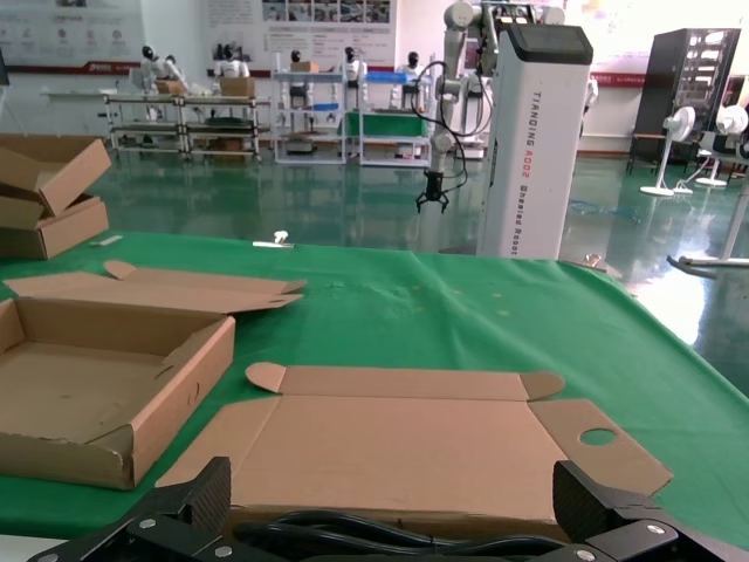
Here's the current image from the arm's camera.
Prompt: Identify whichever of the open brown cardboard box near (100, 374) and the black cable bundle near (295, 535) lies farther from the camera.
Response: The open brown cardboard box

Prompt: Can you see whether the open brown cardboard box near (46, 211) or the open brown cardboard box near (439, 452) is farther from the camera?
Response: The open brown cardboard box near (46, 211)

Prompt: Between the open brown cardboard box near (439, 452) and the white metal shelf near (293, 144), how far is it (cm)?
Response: 554.1 centimetres

